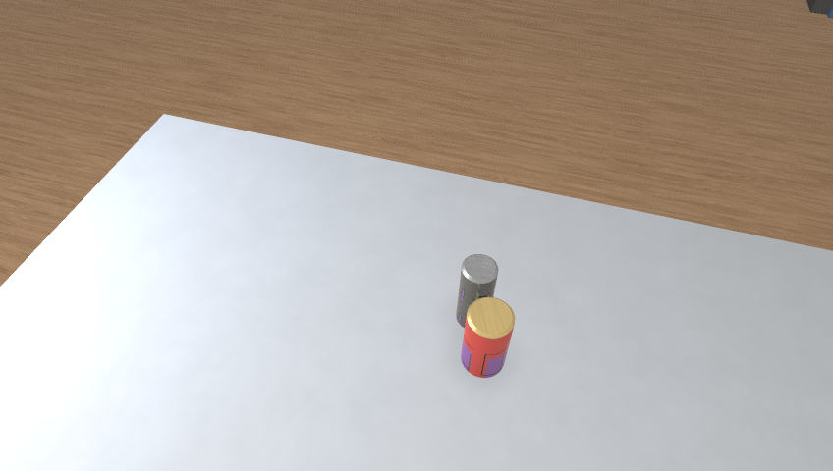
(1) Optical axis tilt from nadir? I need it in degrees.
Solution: 41 deg.
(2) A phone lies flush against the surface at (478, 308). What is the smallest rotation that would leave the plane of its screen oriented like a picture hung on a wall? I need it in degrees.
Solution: 89 deg.
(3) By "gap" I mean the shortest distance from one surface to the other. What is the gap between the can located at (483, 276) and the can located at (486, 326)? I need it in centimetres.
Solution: 1.6 centimetres.
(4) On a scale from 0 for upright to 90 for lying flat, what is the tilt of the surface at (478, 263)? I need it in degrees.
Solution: 90 deg.
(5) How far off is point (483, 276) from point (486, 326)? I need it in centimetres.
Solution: 7.6 centimetres.
